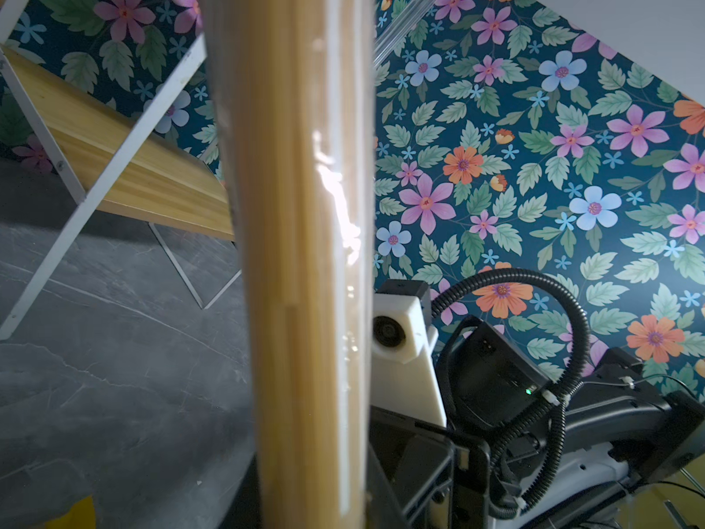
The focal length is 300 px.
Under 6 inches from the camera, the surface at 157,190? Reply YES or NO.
NO

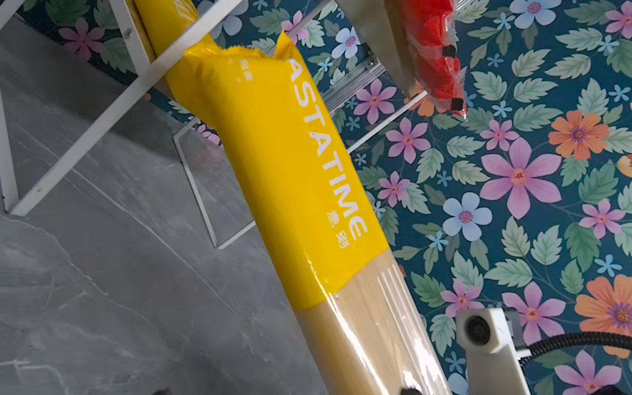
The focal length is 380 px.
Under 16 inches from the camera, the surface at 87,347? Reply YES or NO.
YES

